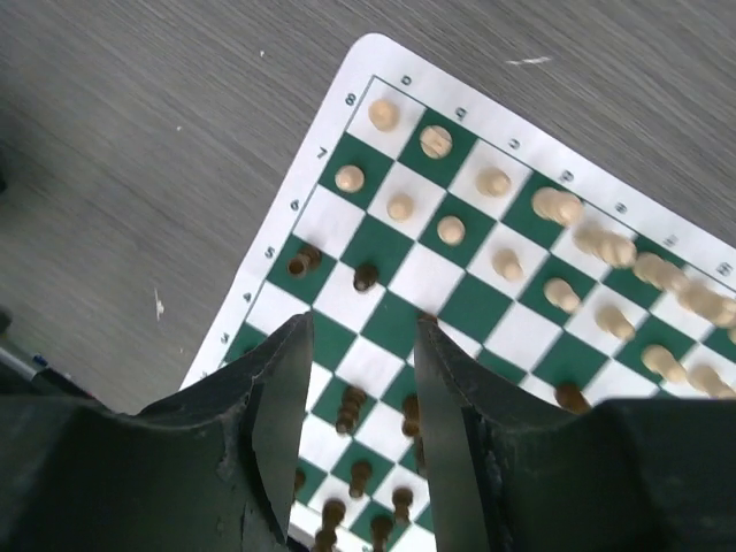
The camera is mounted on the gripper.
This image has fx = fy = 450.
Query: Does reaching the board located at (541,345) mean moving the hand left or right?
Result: right
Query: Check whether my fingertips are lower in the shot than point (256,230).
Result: yes
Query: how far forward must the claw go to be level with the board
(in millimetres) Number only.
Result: 71
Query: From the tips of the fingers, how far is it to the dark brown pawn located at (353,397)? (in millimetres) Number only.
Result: 174
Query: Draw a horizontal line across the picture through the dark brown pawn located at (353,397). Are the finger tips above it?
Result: yes
